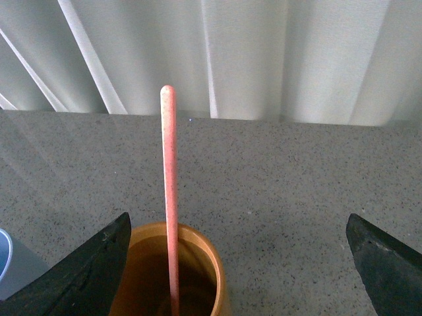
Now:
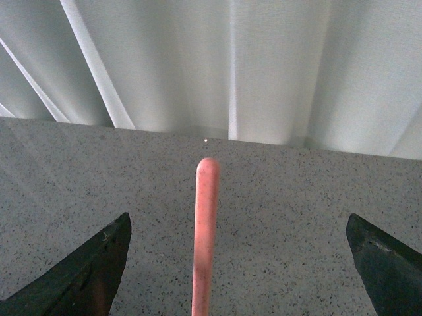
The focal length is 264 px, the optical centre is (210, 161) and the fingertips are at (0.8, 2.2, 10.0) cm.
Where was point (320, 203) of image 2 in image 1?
[288, 164]
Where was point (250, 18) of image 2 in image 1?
[218, 7]
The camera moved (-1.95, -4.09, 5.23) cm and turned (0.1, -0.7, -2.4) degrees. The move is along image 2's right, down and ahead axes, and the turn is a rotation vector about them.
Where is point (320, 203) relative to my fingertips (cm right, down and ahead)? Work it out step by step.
In image 1: (288, 164)
Lens distortion: small
Without the rotation = (288, 164) rotated by (-0.1, 0.7, 2.4) degrees = (291, 168)
Shift in y = 168 − 203 = -35 px
Pixels from centre = 168 − 161 = 7 px
Depth = (focal length × move down − pixels from centre × move ahead) / shift = (264 × (-4.09) − 7 × 5.23) / (-35) = (-1079.76 − 36.61) / (-35) = -1116.37 / (-35) = 31.9 cm
Right of the camera = (x − centre x) × depth / focal length = (320 − 210) × 31.9 / 264 = 13.3 cm
Down from the camera = (y − centre y) × depth / focal length = (203 − 161) × 31.9 / 264 = 5.1 cm
Offset = (right, down, depth) − fingertips = (13.3, 5.1, 31.9) − (0.8, 2.2, 10.0) = (12.5, 2.9, 21.9) cm
If I closed now, would that point be between the fingertips? no
